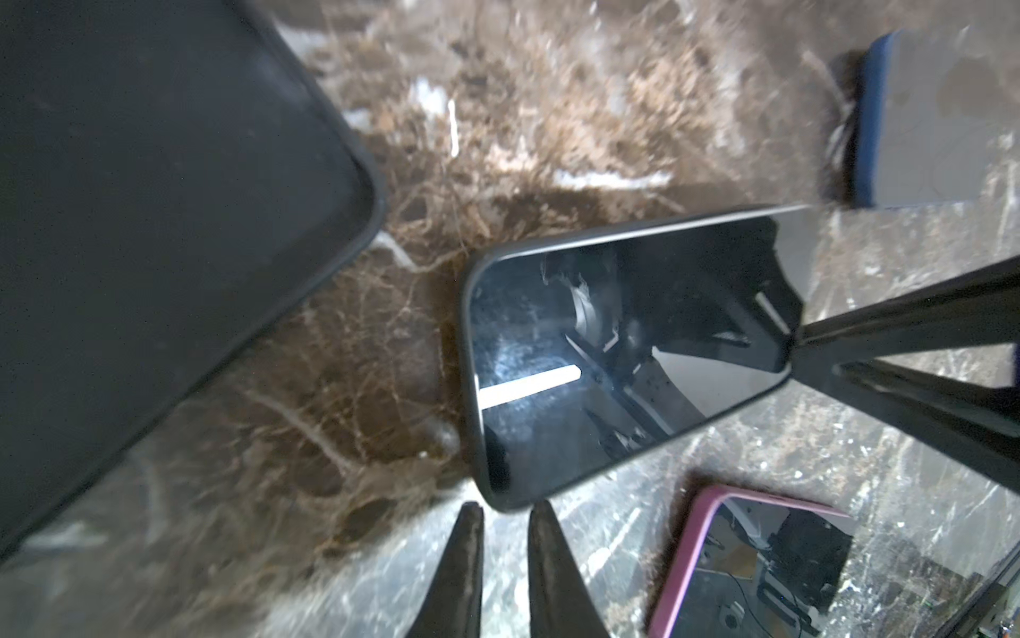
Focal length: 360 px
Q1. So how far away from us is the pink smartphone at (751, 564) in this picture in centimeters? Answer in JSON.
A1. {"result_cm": 16.5}

